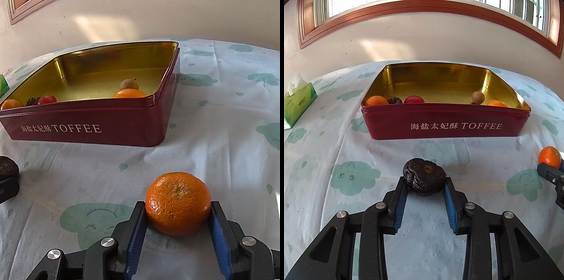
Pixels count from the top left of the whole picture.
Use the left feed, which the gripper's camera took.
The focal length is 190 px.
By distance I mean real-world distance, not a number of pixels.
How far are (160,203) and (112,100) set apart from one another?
0.283 ft

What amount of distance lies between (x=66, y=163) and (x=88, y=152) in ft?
0.079

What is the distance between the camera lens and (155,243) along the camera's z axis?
10.7 cm

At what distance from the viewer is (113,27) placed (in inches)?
22.57

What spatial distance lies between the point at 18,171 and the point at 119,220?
0.134 meters

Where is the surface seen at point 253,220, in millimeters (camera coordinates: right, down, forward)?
(77, 56, 101)

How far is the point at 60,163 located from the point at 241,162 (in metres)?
0.171

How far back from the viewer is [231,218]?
10.7cm

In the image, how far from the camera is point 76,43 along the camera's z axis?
65.8 centimetres

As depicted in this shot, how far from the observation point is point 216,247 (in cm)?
7.9

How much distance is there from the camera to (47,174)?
168 millimetres

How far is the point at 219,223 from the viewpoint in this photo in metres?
0.080

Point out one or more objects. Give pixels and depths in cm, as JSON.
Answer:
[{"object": "orange mandarin", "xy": [178, 203], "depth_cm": 9.5}]

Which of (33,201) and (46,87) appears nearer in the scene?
(33,201)

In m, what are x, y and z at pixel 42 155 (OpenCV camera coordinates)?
(-0.112, 0.015, 0.189)

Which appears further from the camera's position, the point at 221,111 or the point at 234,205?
the point at 221,111

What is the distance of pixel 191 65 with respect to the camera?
0.960 feet
